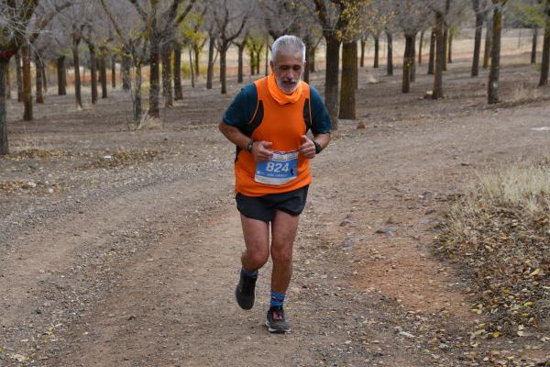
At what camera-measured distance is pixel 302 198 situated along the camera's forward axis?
4.41m

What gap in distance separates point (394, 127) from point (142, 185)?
307 inches

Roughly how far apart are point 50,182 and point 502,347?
8267mm

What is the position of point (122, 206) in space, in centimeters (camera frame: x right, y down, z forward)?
(-201, 31, 899)

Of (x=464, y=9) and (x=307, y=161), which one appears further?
(x=464, y=9)

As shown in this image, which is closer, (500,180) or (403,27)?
(500,180)

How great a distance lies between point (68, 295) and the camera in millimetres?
5836

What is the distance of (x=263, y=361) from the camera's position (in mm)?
4172

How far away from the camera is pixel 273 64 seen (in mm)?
4129

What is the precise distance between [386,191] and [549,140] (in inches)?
171

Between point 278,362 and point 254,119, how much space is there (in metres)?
1.49

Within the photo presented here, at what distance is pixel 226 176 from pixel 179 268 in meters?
4.68

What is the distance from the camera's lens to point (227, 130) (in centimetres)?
426

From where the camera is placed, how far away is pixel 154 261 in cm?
662

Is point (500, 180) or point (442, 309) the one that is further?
point (500, 180)

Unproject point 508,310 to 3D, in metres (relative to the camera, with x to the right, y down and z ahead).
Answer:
(1.72, 0.93, 5.02)

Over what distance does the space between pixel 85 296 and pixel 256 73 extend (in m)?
55.6

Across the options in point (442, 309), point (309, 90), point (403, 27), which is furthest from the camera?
point (403, 27)

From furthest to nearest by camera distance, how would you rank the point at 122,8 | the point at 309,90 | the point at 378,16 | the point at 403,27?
the point at 403,27
the point at 122,8
the point at 378,16
the point at 309,90

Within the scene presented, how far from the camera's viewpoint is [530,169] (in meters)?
8.57

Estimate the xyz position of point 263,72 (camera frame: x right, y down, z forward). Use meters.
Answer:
(-1.19, -11.58, 70.88)

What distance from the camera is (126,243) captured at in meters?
7.44

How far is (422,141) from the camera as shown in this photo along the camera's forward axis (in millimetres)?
13352
